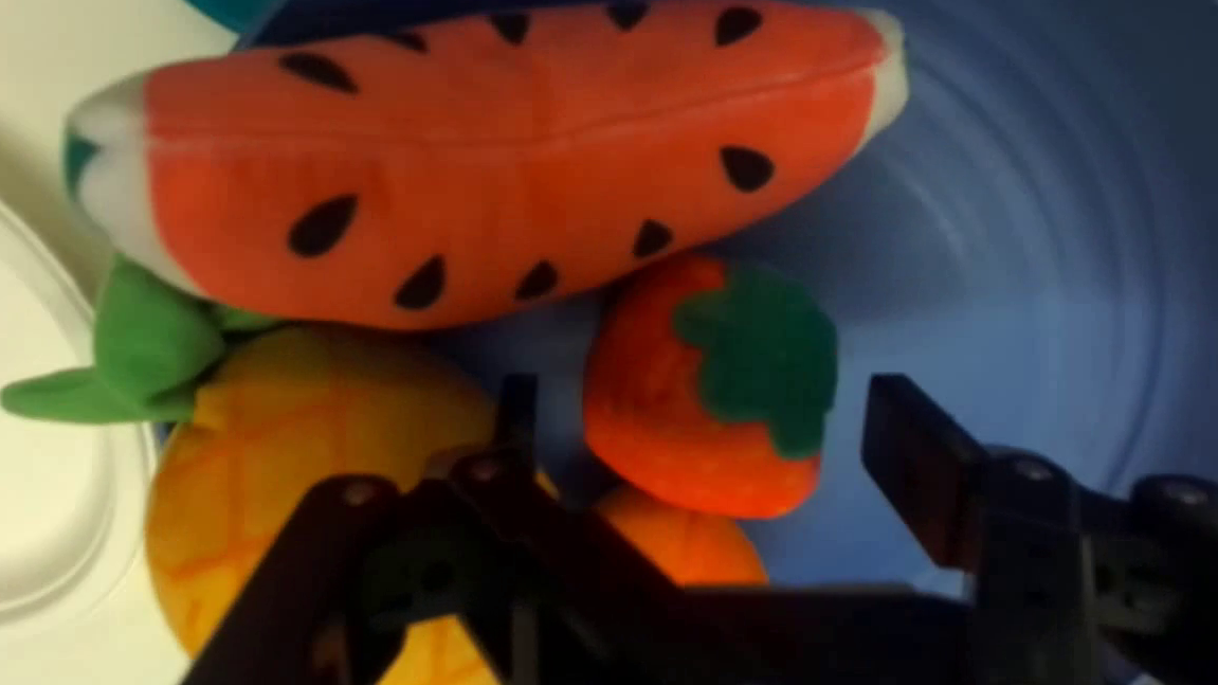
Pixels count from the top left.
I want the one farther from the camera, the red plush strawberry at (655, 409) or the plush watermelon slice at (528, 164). red plush strawberry
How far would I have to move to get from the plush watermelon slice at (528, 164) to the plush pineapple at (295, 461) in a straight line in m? 0.069
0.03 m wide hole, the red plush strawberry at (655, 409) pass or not No
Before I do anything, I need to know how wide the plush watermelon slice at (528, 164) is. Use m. 0.053
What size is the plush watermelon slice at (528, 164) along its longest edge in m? 0.139
